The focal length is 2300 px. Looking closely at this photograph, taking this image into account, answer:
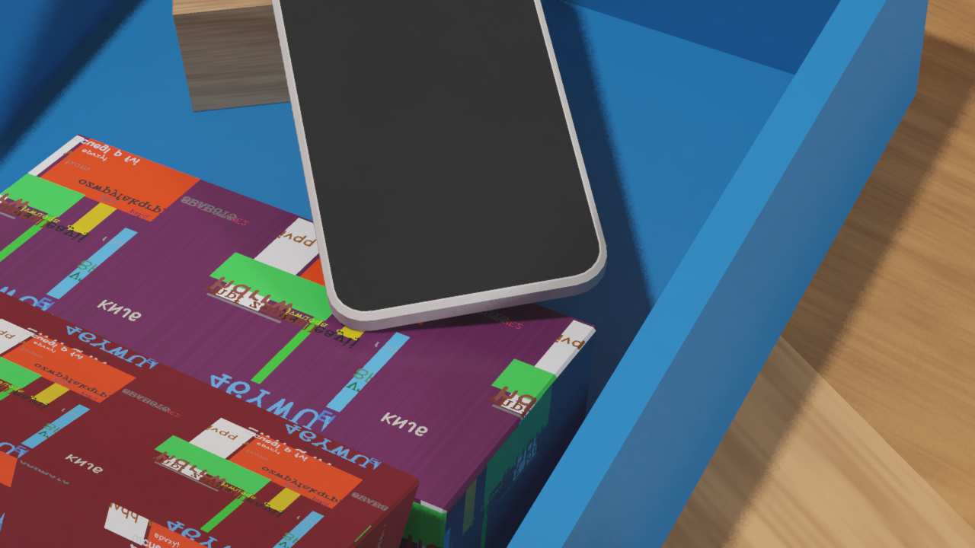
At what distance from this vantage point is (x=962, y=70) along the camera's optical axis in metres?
0.722

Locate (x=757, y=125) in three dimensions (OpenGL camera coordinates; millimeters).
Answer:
(83, 46, -707)

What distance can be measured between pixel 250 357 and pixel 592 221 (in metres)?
0.098

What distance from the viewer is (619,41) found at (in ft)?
2.408

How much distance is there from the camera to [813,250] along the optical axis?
660 mm

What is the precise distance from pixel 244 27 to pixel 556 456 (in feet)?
0.574

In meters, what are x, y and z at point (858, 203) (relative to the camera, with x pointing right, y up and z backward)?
(0.111, 0.021, -0.688)

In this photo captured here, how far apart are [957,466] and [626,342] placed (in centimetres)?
9.9

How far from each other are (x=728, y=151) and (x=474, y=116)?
0.106m

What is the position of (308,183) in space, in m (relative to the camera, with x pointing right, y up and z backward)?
(-0.048, 0.024, -0.618)

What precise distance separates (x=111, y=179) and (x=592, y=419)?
0.580ft

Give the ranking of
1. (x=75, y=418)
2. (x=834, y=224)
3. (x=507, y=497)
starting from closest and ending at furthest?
(x=75, y=418)
(x=507, y=497)
(x=834, y=224)

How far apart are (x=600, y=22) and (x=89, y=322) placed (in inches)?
8.72

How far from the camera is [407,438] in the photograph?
1.863 feet

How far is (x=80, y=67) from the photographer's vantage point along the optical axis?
2.423 ft

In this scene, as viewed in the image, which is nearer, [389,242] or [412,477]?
[412,477]

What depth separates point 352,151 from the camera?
24.52 inches

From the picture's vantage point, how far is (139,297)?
606 millimetres

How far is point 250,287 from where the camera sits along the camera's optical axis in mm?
613

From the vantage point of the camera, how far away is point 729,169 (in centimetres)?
69.6

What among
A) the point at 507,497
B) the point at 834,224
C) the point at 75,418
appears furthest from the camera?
the point at 834,224

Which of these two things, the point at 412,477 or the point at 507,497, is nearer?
the point at 412,477

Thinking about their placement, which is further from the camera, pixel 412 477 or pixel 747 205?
pixel 747 205
